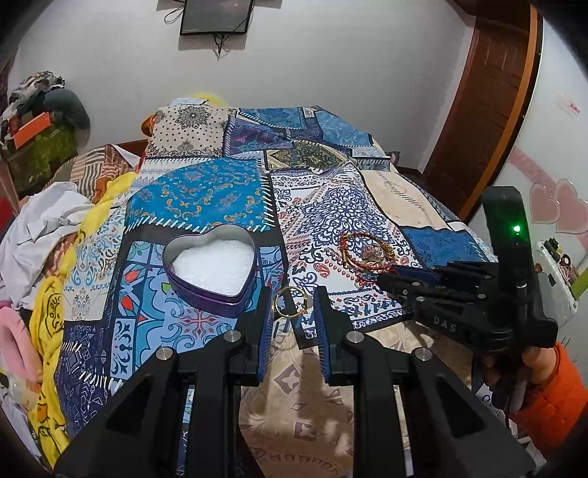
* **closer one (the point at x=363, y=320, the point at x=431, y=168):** point at x=363, y=320
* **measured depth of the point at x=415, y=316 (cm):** 14.1
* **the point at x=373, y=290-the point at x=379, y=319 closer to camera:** point at x=379, y=319
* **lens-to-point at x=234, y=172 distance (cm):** 39.8
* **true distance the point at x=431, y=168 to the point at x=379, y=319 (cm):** 230.3
